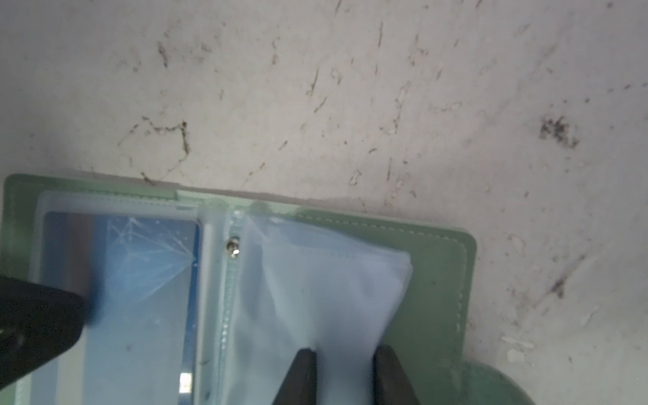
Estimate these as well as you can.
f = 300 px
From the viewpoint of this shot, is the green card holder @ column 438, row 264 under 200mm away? Yes
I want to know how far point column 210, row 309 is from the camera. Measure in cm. About 10.9cm.
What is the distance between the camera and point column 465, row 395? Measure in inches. About 4.1in.
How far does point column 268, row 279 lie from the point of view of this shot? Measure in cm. It's 10.3cm away.
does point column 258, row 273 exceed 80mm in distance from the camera Yes
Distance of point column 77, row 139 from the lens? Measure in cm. Around 11.2cm.
